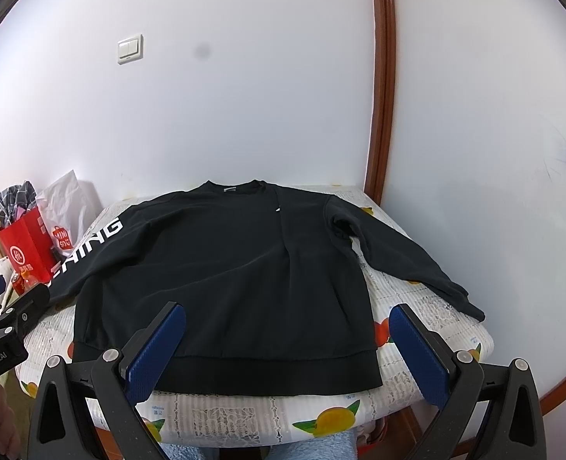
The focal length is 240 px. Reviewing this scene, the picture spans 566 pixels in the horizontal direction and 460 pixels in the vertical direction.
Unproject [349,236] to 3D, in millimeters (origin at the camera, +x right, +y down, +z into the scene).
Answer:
(158, 14, 555)

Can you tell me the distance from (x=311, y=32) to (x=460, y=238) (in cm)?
75.1

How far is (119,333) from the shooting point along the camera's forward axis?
1.007ft

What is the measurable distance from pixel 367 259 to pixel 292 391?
0.305m

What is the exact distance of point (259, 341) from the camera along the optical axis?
315 millimetres

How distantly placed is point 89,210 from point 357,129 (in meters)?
1.060

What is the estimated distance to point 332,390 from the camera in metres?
0.247

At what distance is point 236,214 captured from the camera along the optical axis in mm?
618

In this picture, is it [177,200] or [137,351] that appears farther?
[177,200]

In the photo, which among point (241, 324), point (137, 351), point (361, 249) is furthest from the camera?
point (361, 249)

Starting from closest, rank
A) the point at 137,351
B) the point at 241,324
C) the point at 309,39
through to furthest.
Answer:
the point at 137,351 < the point at 241,324 < the point at 309,39

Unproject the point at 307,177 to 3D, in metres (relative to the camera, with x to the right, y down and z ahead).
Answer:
(0.086, -0.184, 0.831)

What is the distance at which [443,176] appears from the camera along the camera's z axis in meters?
0.540

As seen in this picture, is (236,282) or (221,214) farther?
(221,214)

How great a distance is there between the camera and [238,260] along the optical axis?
1.545 feet

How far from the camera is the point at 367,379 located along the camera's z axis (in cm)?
25.4

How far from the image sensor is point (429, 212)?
0.618 meters

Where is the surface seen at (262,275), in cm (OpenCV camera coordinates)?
(-3.8, 8.3, 43.3)

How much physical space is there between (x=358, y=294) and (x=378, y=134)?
61.9cm

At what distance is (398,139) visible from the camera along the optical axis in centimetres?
72.6

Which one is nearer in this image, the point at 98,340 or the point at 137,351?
the point at 137,351

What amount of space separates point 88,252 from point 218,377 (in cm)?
51.4

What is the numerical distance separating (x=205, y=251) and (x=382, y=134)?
0.700 meters
